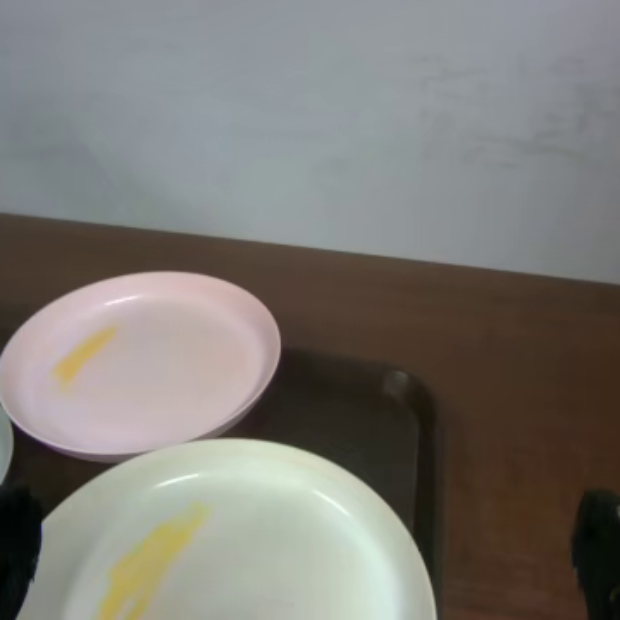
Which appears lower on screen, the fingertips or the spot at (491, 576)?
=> The spot at (491, 576).
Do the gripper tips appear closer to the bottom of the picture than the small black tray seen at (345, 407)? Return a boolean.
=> True.
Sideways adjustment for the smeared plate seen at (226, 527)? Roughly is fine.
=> Left by 4 cm.
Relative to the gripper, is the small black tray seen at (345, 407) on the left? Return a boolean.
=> False
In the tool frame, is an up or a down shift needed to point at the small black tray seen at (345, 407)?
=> Down.
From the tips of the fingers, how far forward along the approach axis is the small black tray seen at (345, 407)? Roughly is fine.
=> 26 cm.
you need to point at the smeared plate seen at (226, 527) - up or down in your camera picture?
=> Down.
